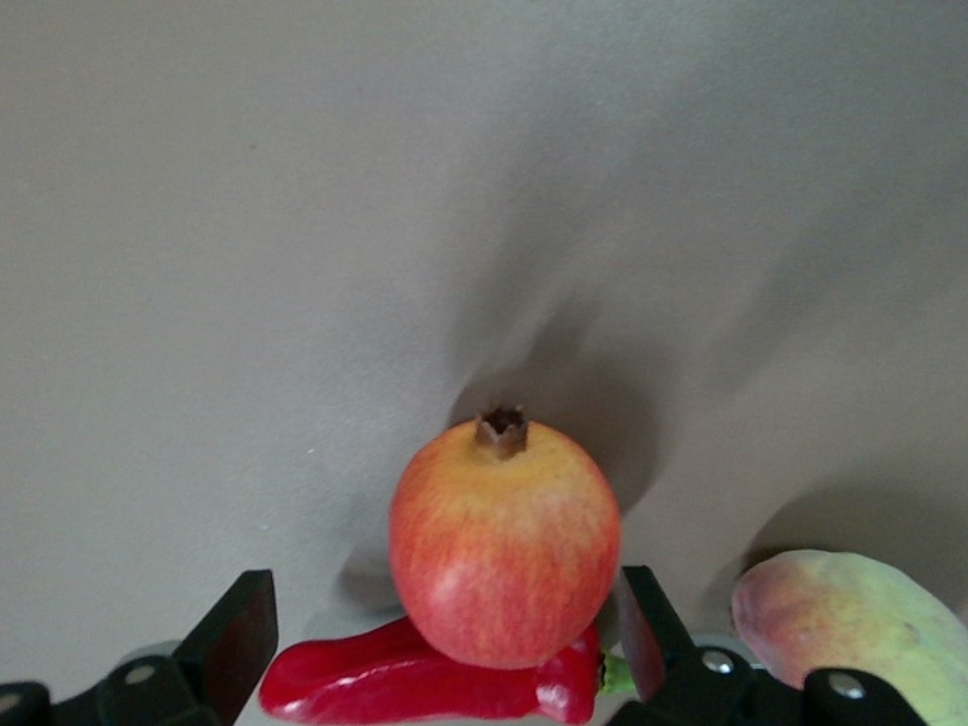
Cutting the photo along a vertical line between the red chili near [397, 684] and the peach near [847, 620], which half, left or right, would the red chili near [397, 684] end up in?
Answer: left
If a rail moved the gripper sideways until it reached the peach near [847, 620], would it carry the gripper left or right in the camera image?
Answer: right
